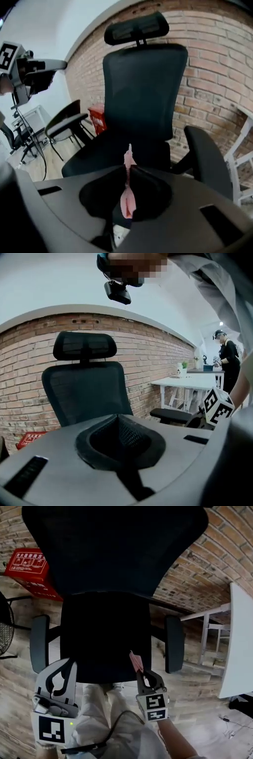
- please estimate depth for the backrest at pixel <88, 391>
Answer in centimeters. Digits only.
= 40.9
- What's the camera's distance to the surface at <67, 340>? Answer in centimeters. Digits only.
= 29.9
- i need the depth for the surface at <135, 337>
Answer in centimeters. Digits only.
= 75.0
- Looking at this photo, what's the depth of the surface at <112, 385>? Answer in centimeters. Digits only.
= 50.3
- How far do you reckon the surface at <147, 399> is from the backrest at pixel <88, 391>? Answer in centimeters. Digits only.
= 71.0
